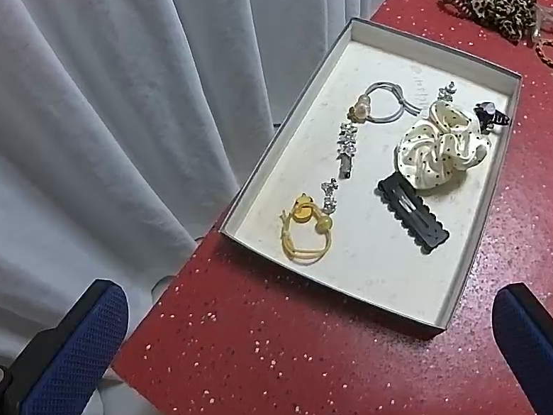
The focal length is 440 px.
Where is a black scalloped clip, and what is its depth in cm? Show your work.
Pixel: (412, 215)
Endpoints: (385, 178), (439, 246)
Apparent span = √((439 − 385)² + (246 − 178)²) = 87 px
Physical span ≈ 7.9 cm
Depth = focal length × physical span ÷ apparent span = 440 × 7.9 ÷ 87 = 40.0 cm
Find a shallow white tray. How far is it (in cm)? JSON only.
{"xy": [472, 242], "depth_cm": 36.1}
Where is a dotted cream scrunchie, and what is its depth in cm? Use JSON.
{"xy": [437, 153], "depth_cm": 38.1}
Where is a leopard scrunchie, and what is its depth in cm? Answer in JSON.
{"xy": [500, 4], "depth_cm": 49.5}
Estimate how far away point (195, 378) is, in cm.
32.9
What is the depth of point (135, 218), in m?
0.64
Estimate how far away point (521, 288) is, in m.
0.10
